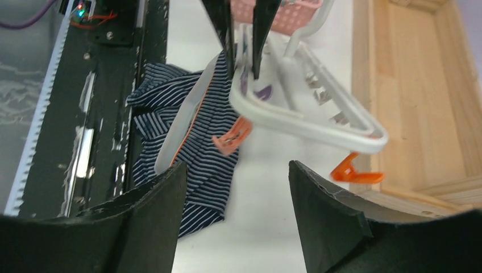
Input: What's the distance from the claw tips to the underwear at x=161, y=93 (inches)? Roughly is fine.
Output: 11 inches
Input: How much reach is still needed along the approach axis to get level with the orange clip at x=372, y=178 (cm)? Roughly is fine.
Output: 3 centimeters
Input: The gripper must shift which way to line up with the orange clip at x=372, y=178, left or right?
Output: right
